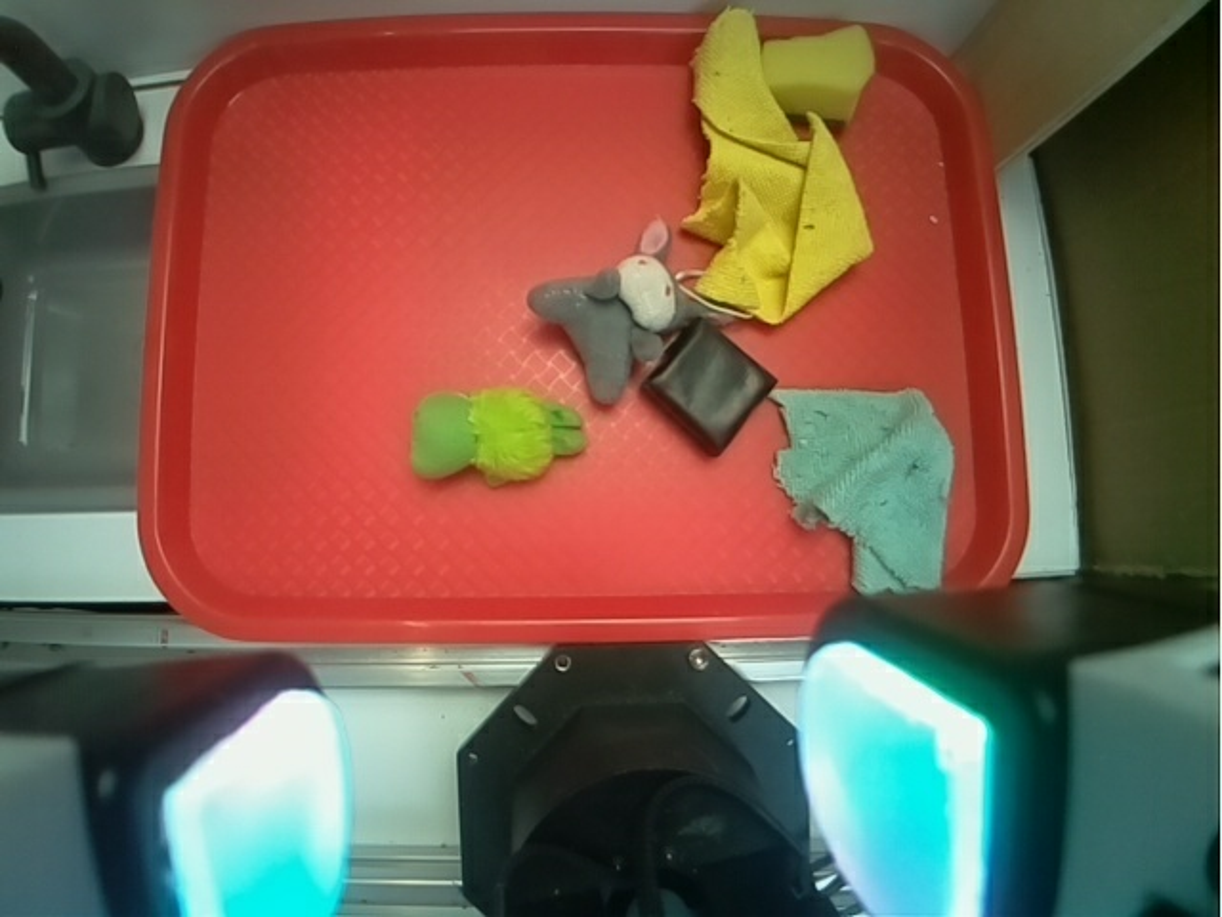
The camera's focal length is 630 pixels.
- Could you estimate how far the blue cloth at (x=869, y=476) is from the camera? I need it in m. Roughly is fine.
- 0.28 meters.
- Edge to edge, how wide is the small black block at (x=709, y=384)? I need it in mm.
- 46 millimeters.
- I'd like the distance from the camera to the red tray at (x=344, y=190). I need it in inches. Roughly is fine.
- 12 inches.
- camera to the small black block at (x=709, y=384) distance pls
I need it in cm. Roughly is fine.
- 28 centimeters.
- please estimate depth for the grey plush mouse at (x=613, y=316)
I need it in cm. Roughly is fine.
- 27 centimeters.
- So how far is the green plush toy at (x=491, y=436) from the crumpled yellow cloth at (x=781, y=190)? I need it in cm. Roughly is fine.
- 18 centimeters.
